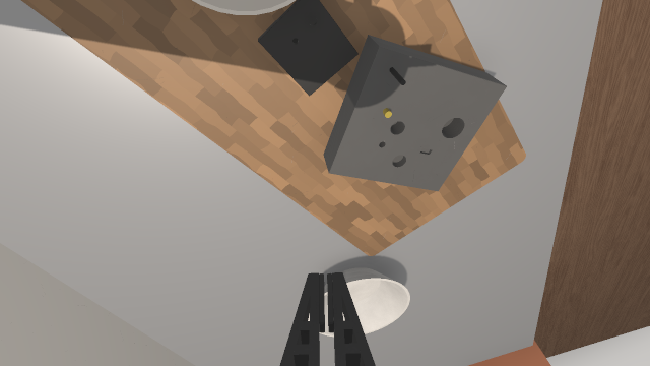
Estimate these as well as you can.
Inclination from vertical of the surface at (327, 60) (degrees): 90 degrees
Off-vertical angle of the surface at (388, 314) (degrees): 37 degrees
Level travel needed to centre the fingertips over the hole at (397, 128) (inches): 5.4 in
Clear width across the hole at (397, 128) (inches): 0.6 in
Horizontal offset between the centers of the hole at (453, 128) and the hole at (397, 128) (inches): 2.5 in
